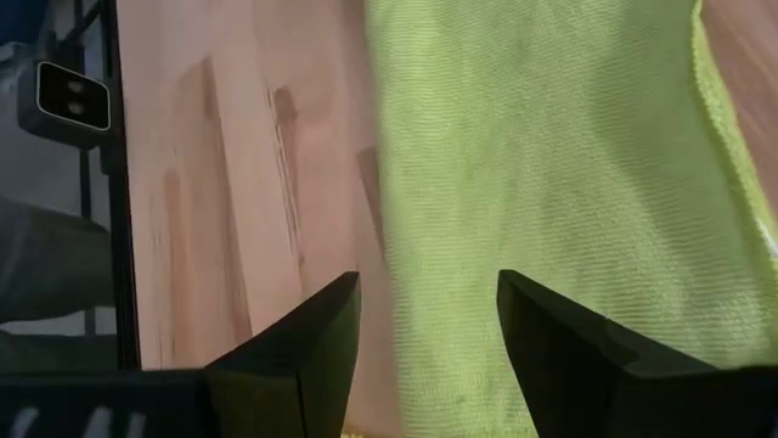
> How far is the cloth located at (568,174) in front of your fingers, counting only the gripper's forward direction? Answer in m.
0.071 metres
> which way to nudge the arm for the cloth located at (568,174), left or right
right
